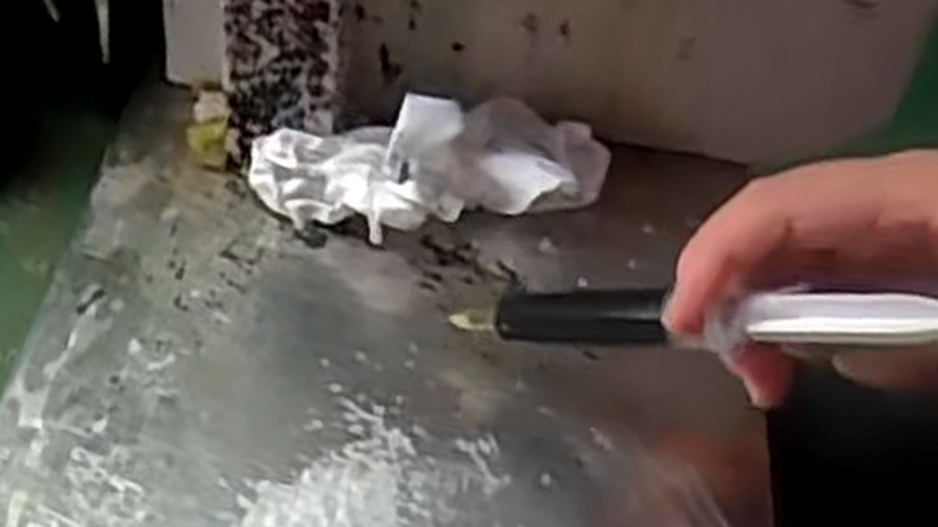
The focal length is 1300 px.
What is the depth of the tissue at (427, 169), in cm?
45.2
